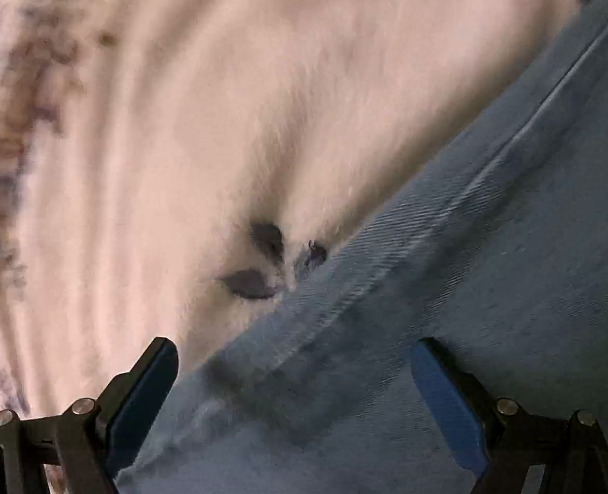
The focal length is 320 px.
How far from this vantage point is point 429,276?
90 millimetres

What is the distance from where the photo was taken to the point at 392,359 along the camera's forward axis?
9.5 centimetres

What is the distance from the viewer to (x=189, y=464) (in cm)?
11.3

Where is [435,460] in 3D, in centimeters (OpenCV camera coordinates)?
(4.7, 7.5, 8.7)

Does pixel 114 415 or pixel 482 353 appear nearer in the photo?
pixel 114 415

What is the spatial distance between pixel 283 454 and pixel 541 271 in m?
0.112

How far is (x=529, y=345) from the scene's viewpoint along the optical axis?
80 mm

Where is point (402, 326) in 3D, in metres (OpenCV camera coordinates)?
(0.031, 0.025, 0.093)

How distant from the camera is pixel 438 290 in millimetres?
90

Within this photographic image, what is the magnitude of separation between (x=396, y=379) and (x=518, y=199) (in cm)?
7.0

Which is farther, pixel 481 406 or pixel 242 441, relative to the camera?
pixel 242 441

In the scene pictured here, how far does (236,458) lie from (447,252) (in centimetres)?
11.2

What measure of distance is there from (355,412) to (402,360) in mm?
25

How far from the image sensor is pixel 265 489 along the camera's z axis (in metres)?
0.103

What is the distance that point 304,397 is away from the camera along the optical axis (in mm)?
102

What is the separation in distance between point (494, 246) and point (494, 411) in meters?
0.048

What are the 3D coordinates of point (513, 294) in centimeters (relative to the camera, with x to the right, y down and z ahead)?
(6.5, 1.4, 8.2)

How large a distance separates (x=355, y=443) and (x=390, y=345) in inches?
1.53

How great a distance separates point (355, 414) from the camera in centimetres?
9.7

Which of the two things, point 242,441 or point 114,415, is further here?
point 242,441

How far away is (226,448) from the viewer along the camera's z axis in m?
0.109
